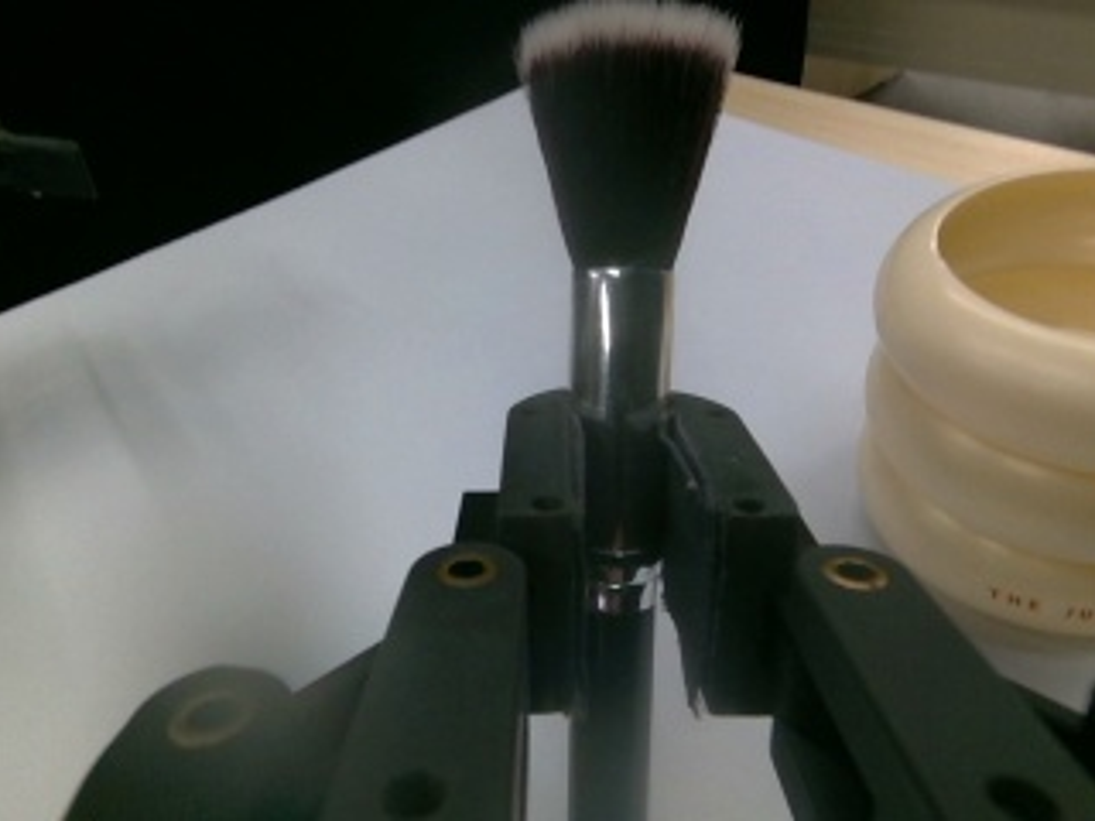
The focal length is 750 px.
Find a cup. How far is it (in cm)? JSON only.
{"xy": [1065, 449], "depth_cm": 16.4}
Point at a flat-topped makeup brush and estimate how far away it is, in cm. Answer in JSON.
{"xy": [624, 63], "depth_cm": 7.7}
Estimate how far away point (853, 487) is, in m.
0.261
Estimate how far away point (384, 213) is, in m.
0.499
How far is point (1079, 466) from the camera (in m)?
0.165
